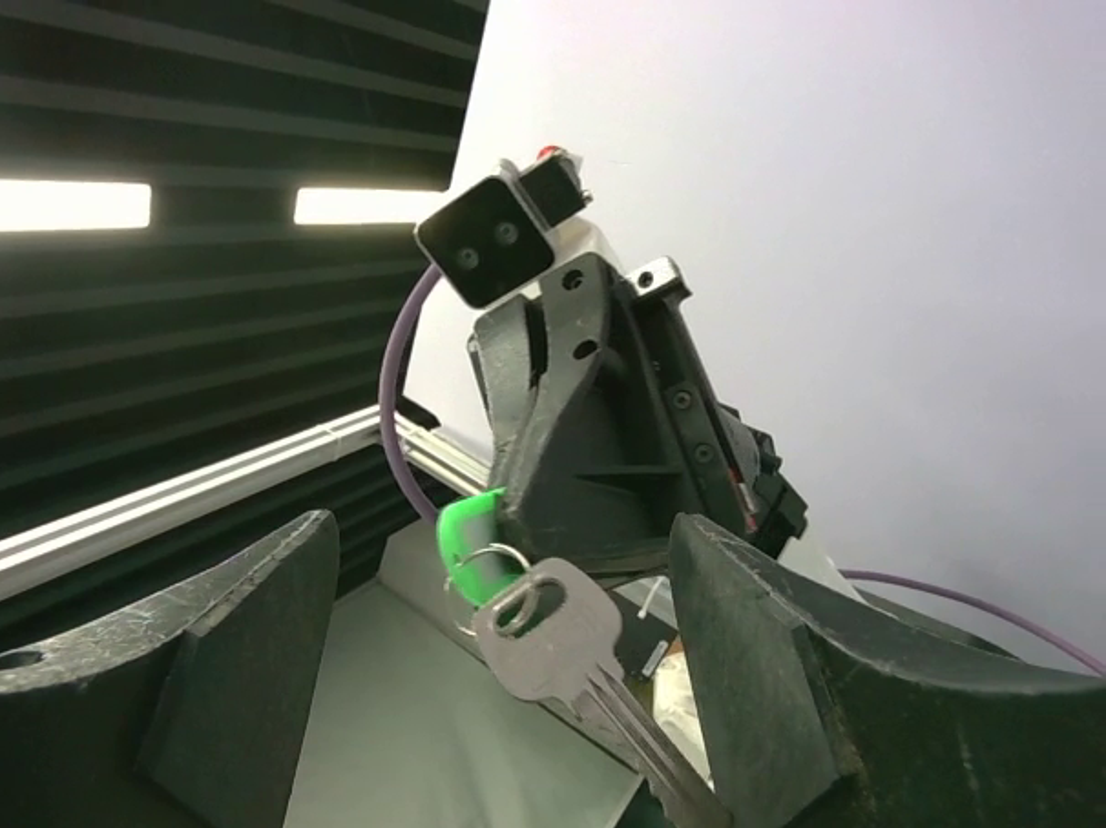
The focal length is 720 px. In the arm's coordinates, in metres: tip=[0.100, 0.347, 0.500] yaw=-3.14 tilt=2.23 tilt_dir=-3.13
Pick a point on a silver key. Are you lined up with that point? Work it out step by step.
Silver key: pixel (581, 642)
Going straight down, the gripper lands at: (504, 525)
Error right in the image ≈ -0.013 m (measured in the arm's xy plane; from this camera angle, the point appears right of the landing spot)
Error up in the image ≈ -0.003 m
Image right, in the arm's axes = (cos(yaw), sin(yaw)) = (cos(-3.14), sin(-3.14)) = (-1.000, -0.002)
Image up, in the arm's axes = (-sin(yaw), cos(yaw)) = (0.002, -1.000)
Move = error right × image right + error up × image up = -0.013 × (-1.000, -0.002) + (-0.003) × (0.002, -1.000) = (0.013, 0.003) m
New position = tip + move = (0.100, 0.347) + (0.013, 0.003) = (0.113, 0.350) m
Distance to move = √(0.013² + 0.003²) = 0.013 m
Lined up (within 0.02 m)? 0.013 < 0.02, so yes
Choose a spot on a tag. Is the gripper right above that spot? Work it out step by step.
Tag: pixel (468, 542)
Going straight down, the gripper lands at: (504, 525)
Error right in the image ≈ -0.010 m
Error up in the image ≈ -0.005 m
Image right, in the arm's axes = (cos(yaw), sin(yaw)) = (cos(-3.14), sin(-3.14)) = (-1.000, -0.002)
Image up, in the arm's axes = (-sin(yaw), cos(yaw)) = (0.002, -1.000)
Move = error right × image right + error up × image up = -0.010 × (-1.000, -0.002) + (-0.005) × (0.002, -1.000) = (0.010, 0.005) m
New position = tip + move = (0.100, 0.347) + (0.010, 0.005) = (0.110, 0.352) m
Distance to move = √(0.010² + 0.005²) = 0.011 m
Lined up (within 0.02 m)? 0.011 < 0.02, so yes
